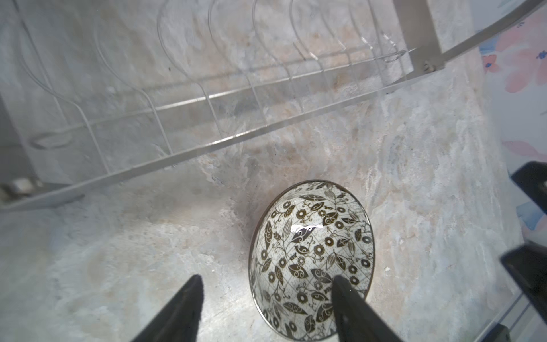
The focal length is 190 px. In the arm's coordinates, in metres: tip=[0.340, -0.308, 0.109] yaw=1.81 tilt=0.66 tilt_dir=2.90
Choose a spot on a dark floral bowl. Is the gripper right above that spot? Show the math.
Dark floral bowl: pixel (312, 242)
Spot straight below the gripper: (232, 242)
Offset right in the image ≈ 0.085 m
Offset up in the image ≈ -0.005 m
Image right, in the arm's axes = (cos(yaw), sin(yaw)) = (cos(1.81), sin(1.81)) = (-0.237, 0.972)
Image up, in the arm's axes = (-sin(yaw), cos(yaw)) = (-0.972, -0.237)
Move = offset right * image right + offset up * image up = 0.085 * (-0.237, 0.972) + (-0.005) * (-0.972, -0.237) = (-0.015, 0.084) m
Goal = tip + move = (0.340, -0.308) + (-0.015, 0.084) = (0.325, -0.224) m
Distance to move = sqrt((-0.015)^2 + 0.084^2) = 0.085 m
Lined up (within 0.02 m)? 0.085 >= 0.02, so no
